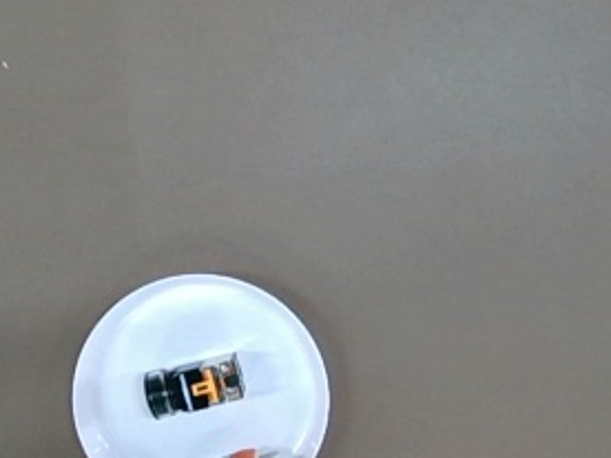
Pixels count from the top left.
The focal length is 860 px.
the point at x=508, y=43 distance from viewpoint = 0.614 m
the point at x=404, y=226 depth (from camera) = 0.620 m
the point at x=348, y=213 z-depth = 0.620 m
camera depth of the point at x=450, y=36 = 0.614 m
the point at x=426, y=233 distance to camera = 0.621 m
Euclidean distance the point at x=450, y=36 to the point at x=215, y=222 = 0.213 m
